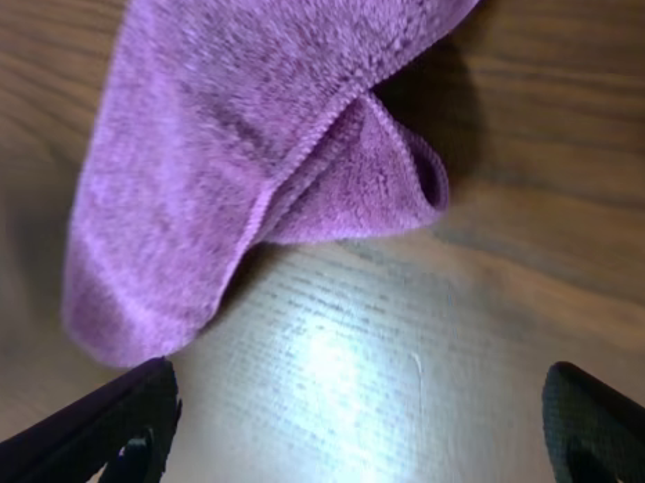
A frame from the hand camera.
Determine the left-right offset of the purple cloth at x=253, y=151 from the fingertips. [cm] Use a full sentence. For the fingers to line up with the purple cloth at x=253, y=151, the hand should shift 3.3 cm left.
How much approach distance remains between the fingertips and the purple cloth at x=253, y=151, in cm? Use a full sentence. Along the tool axis, the purple cloth at x=253, y=151 sits beyond the tool tip by 6.8 cm.
